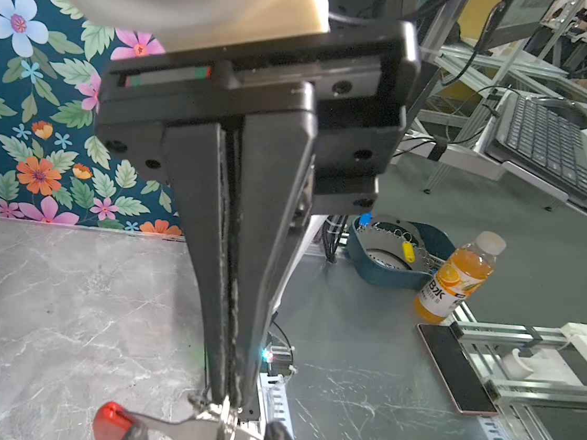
- What is the true 3D distance from the spot at <220, 94> to the spot at <20, 303>? No need to be exact.
- 24 inches
- What is the true 3D distance from the spot at <192, 384> to the spot at <151, 424>? No need to be exact.
- 18 inches
- What is the true 3D distance from the spot at <574, 179> to the spot at <48, 400>? No need to be exact.
- 30 inches
- Depth order question: does the spot at <574, 179> come after the spot at <536, 23> going away from the camera?
- no
- is the camera less than 7 inches away from the spot at <48, 400>
- no
